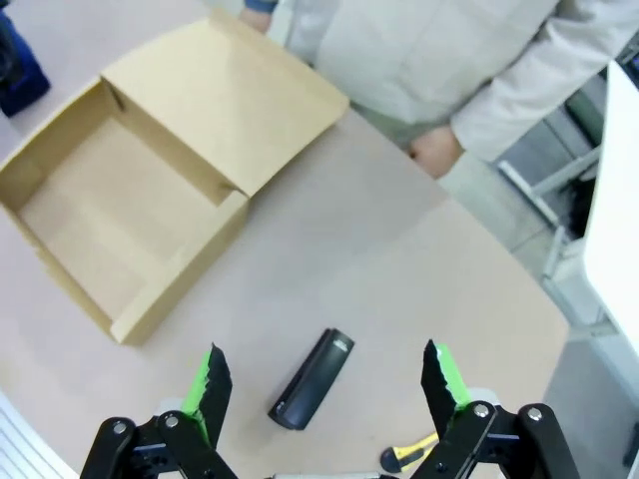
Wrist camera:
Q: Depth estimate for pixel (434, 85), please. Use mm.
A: 445 millimetres
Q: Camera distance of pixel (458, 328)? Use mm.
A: 450 millimetres
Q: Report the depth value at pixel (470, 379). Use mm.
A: 436 millimetres
